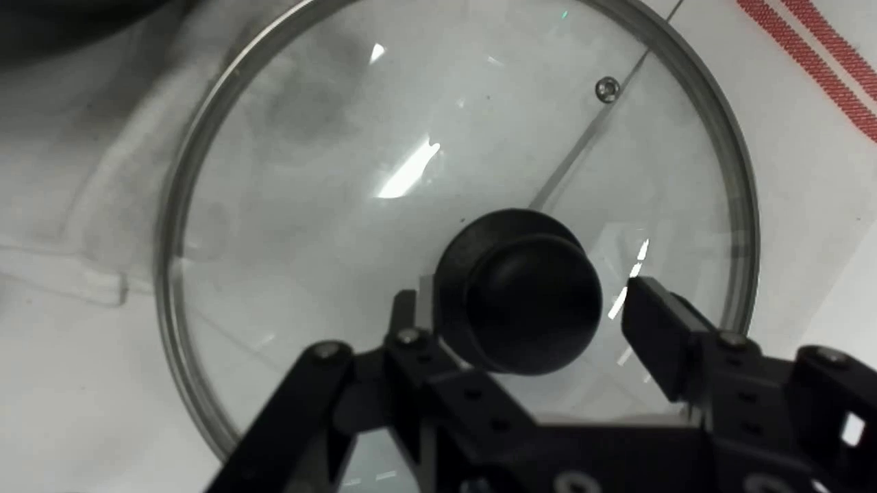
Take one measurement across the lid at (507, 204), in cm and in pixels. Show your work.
Real size ≈ 25.5 cm
Opposite edges: (159, 238), (751, 181)
Apparent size = √((751 - 159)² + (238 - 181)²) = 595 px
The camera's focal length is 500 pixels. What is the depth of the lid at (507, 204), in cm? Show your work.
Distance from the camera = focal length · real size / apparent size = 500 · 25.5 / 595 = 21.4 cm
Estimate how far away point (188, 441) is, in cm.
20.8
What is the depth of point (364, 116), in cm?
20.3
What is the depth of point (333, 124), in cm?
20.1
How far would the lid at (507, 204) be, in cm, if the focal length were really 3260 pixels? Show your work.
Distance from the camera = focal length · real size / apparent size = 3260 · 25.5 / 595 = 139.7 cm
